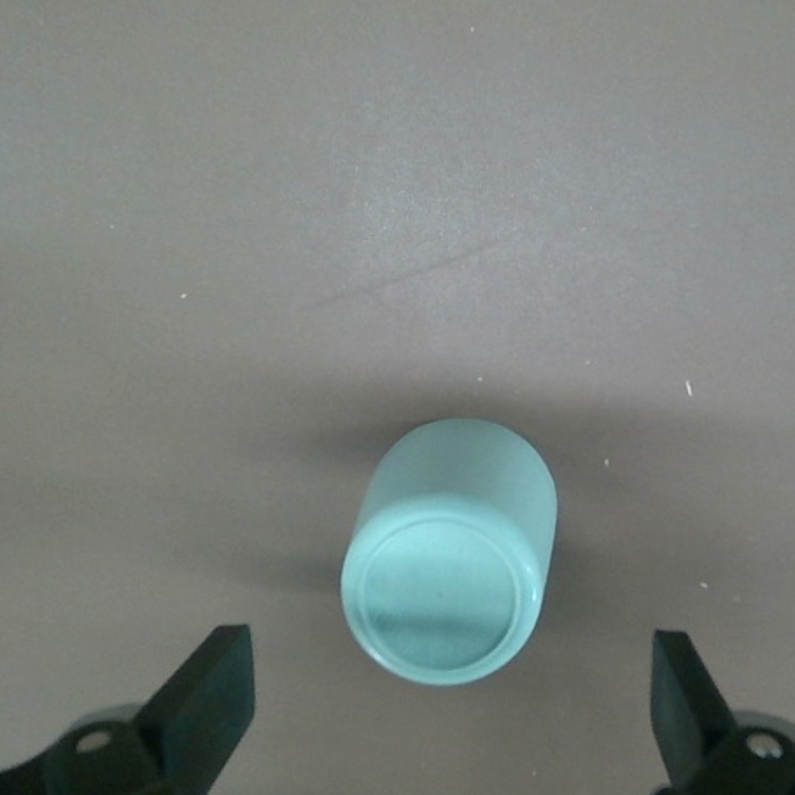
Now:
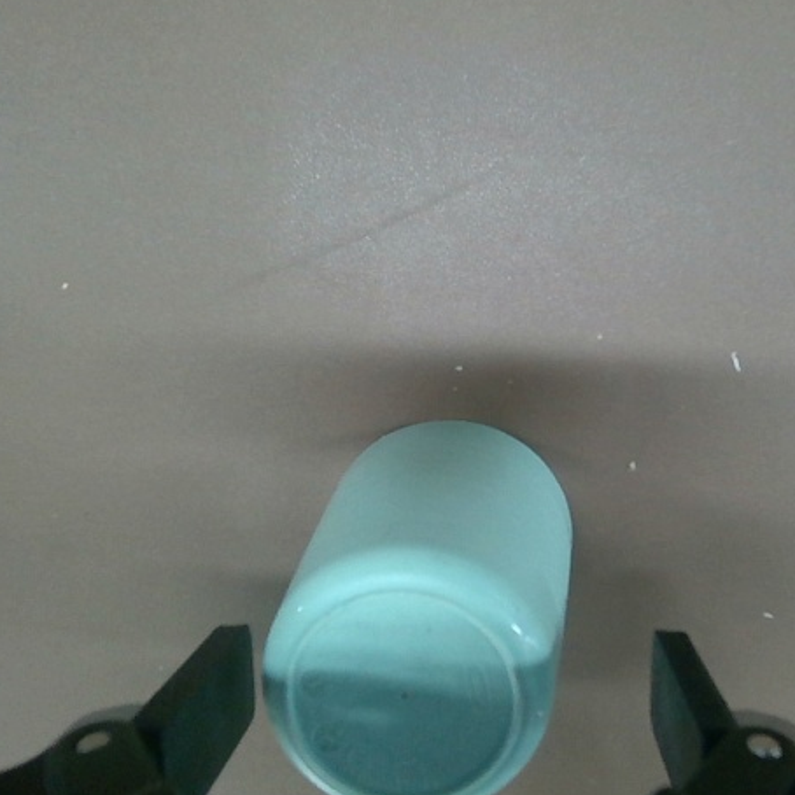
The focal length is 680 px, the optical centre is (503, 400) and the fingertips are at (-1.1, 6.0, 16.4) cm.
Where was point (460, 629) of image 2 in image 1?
[484, 551]
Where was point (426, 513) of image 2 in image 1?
[458, 477]
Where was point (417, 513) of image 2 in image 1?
[452, 476]
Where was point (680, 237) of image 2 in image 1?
[652, 292]
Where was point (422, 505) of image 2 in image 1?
[455, 471]
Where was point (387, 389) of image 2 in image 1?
[421, 393]
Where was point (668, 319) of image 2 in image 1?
[640, 353]
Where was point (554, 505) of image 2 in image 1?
[547, 485]
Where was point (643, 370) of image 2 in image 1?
[619, 391]
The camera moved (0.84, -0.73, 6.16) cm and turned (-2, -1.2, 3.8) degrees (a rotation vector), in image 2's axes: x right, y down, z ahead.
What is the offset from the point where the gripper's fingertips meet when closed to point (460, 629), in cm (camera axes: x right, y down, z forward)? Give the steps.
Same point in image 1: (484, 551)
Lens distortion: small
Corrected for the turn = (484, 551) rotated by (2, 1.2, -3.8) degrees = (508, 527)
Disparity in y = 527 - 629 = -102 px
Pixels from centre = 527 - 400 = 127 px
Depth = (focal length × move down - pixels from centre × move ahead) / disparity = (680 × (-0.73) - 127 × 6.16) / (-102) = (-496.4 - 782.32) / (-102) = -1278.72 / (-102) = 12.5 cm
Right of the camera = (x - centre x) × depth / focal length = (460 - 503) × 12.5 / 680 = -0.8 cm
Down from the camera = (y - centre y) × depth / focal length = (629 - 400) × 12.5 / 680 = 4.2 cm
Offset = (right, down, depth) - fingertips = (-0.8, 4.2, 12.5) - (-1.1, 6.0, 16.4) = (0.3, -1.8, -3.9) cm
Between the fingers? no
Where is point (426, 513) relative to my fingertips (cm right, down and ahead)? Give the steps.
Same point in image 1: (458, 477)
Lens distortion: small
Corrected for the turn = (458, 477) rotated by (2, 1.2, -3.8) degrees = (477, 455)
Disparity in y = 455 - 513 = -58 px
Pixels from centre = 455 - 400 = 55 px
Depth = (focal length × move down - pixels from centre × move ahead) / disparity = (680 × (-0.73) - 55 × 6.16) / (-58) = (-496.4 - 338.8) / (-58) = -835.2 / (-58) = 14.4 cm
Right of the camera = (x - centre x) × depth / focal length = (426 - 503) × 14.4 / 680 = -1.6 cm
Down from the camera = (y - centre y) × depth / focal length = (513 - 400) × 14.4 / 680 = 2.4 cm
Offset = (right, down, depth) - fingertips = (-1.6, 2.4, 14.4) - (-1.1, 6.0, 16.4) = (-0.5, -3.6, -2.0) cm
Between the fingers? no
